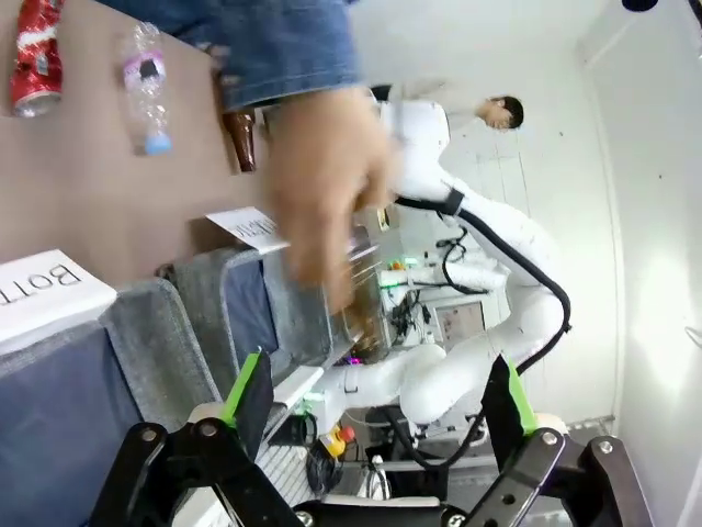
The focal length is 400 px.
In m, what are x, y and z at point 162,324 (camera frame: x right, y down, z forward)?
(-0.186, 0.054, 0.362)

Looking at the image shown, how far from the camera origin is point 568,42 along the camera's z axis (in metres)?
2.682

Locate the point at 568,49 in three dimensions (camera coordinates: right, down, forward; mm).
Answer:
(1935, -1948, 2794)

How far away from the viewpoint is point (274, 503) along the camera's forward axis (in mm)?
76

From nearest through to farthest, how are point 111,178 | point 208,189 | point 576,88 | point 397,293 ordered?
point 111,178, point 208,189, point 397,293, point 576,88

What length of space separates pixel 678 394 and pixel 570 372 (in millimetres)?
1352

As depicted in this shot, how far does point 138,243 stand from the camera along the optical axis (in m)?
0.422

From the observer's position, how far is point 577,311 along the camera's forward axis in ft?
10.689

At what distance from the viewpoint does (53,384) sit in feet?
0.919

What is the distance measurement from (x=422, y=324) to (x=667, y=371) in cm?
198.9

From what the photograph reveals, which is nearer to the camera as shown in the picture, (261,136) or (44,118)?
(44,118)

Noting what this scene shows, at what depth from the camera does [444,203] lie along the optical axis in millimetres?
666

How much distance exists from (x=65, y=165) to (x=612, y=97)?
3529 mm

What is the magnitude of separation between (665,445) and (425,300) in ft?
7.629

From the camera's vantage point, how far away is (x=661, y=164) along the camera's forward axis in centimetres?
206.7

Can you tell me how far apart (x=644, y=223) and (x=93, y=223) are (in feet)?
10.908

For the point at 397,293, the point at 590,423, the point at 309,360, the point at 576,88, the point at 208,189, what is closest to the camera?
the point at 208,189

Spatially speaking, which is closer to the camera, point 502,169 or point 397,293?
point 397,293

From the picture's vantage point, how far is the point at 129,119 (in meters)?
0.416

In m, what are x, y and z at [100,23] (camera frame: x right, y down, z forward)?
(-0.311, -0.304, 0.356)

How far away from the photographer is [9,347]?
202mm

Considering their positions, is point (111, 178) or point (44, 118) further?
point (111, 178)

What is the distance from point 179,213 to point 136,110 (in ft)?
0.499
